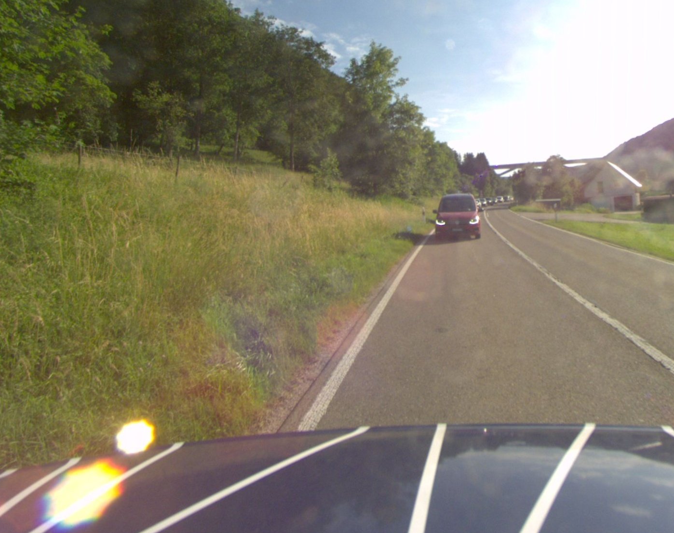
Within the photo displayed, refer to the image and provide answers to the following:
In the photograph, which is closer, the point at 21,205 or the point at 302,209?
the point at 21,205

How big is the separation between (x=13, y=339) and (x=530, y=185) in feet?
192

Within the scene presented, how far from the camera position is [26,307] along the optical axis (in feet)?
16.2

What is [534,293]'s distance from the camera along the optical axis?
23.1 feet

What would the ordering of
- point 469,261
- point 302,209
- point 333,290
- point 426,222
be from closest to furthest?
point 333,290 → point 469,261 → point 302,209 → point 426,222

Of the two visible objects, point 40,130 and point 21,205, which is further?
point 21,205

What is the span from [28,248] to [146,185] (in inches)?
138

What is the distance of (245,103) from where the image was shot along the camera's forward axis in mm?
52502

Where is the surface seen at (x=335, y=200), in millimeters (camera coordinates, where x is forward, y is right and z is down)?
(24559, 139, -3625)

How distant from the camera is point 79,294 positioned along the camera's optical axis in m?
5.44

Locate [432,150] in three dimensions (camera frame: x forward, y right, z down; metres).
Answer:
(63.66, 14.72, -17.38)

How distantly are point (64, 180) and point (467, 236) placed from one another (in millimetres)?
11675

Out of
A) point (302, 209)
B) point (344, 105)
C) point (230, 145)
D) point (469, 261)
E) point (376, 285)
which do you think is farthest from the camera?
point (230, 145)

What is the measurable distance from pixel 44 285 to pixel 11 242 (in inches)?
99.5

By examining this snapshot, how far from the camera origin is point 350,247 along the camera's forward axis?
1398cm

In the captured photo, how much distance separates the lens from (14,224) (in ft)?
25.6

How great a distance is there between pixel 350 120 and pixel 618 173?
2155 inches

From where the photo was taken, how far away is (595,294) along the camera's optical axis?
6637mm

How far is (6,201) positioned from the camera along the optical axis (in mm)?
9363

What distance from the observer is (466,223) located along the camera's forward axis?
15.9 metres

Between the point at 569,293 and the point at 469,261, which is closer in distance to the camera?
the point at 569,293

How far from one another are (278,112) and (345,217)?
142 ft

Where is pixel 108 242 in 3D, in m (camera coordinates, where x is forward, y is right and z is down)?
(7.74, -3.30, -0.43)
